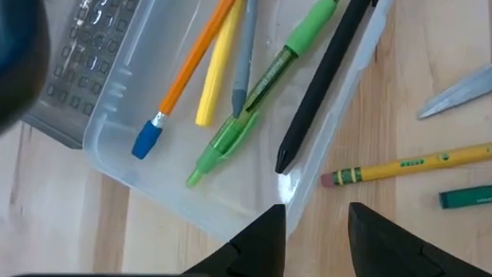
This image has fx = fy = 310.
How far must the end effector travel sideways and vertically to aim directly at the black pen at 326,72 (cm)? A rough figure will do. Answer in a sentence.

To line the gripper up with the black pen at 326,72, it should move 1 centimeter right and 5 centimeters up.

How far must the end effector travel sideways and vertically to aim directly at the green pen at 259,91 (cm)? A rough figure will do. Answer in a sentence.

To line the gripper up with the green pen at 259,91, it should move 3 centimeters left and 4 centimeters up.

How far must the end effector travel sideways and vertically to aim directly at the grey pencil at 243,53 (cm)? A rough figure will do. Answer in a sentence.

To line the gripper up with the grey pencil at 243,53, it should move 4 centimeters left and 6 centimeters up.

How far must the end effector travel sideways and vertically to aim directly at the yellow pen at 219,68 (cm)? A rough figure will do. Answer in a sentence.

To line the gripper up with the yellow pen at 219,68, it should move 5 centimeters left and 5 centimeters up.

How far must you still advance to be level with the grey pencil at 243,53 (cm)? A rough figure will do. Answer in a sentence.

Counting only the direction the gripper points, the grey pencil at 243,53 is ahead of the jaw tips by 9 centimeters.

How far forward must the end effector still travel before its fingertips draw level with the green pen at 259,91 (cm)? A rough figure will do. Answer in a sentence.

Depth-wise, along the approach, the green pen at 259,91 lies in front of the fingers by 8 centimeters.

Estimate how far from the lens the yellow pen at 219,68 is. [cm] A rough figure will do. Answer in a sentence.

The camera is separated from the yellow pen at 219,68 by 18 centimeters.

